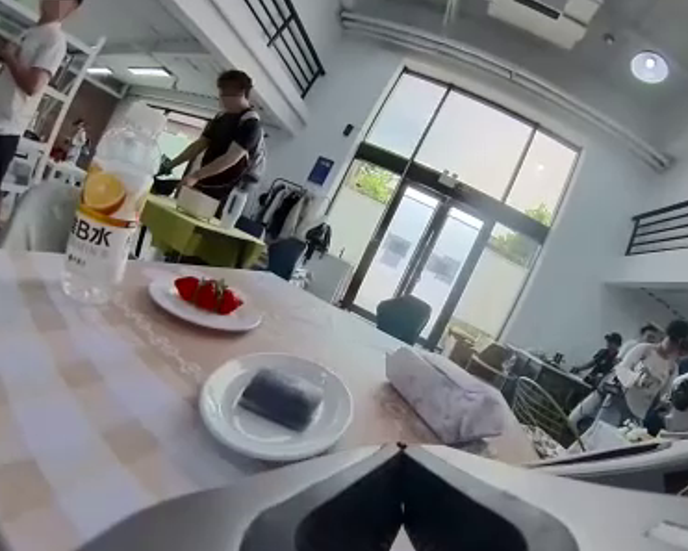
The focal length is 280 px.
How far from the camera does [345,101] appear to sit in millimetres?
4453

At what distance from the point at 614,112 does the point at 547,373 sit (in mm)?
4213

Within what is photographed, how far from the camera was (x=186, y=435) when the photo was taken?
0.162m

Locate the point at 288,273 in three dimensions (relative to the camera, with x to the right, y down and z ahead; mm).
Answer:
(-490, -20, 2505)

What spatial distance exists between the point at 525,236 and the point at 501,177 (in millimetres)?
1032

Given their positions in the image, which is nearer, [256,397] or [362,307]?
[256,397]

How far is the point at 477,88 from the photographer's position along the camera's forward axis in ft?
12.870

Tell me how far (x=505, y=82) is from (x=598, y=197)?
7.962 ft

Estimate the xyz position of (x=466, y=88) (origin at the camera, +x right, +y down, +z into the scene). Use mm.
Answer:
(1873, -3198, 3998)

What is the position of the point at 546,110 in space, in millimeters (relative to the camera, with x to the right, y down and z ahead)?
(3112, -2842, 3550)

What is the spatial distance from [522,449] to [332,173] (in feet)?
15.037

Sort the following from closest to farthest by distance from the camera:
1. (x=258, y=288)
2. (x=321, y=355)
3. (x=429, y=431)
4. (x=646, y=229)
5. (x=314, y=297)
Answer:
(x=429, y=431) → (x=321, y=355) → (x=258, y=288) → (x=314, y=297) → (x=646, y=229)

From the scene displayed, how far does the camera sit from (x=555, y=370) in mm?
2446

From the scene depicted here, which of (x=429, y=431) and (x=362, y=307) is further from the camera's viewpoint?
(x=362, y=307)

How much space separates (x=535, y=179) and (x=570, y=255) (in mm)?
1350

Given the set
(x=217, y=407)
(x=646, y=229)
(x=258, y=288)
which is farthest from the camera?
(x=646, y=229)

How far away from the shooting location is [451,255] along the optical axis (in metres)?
4.141

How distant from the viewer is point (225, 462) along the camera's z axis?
0.153 m

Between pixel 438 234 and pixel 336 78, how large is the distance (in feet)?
10.650

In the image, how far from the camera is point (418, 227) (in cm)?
429.5

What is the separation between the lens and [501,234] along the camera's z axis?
391.9cm

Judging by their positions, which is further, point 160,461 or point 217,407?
point 217,407

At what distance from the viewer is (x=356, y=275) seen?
4.496 m
